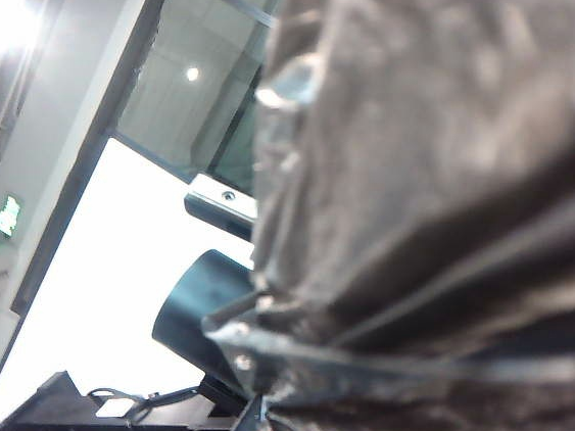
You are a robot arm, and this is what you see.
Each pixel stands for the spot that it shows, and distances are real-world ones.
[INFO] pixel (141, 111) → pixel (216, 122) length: 48 cm.
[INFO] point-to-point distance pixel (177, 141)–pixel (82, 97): 61 cm.
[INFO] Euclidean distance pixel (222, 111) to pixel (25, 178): 123 cm.
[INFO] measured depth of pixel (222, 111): 298 cm.
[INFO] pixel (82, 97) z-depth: 271 cm.
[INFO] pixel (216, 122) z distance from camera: 301 cm.
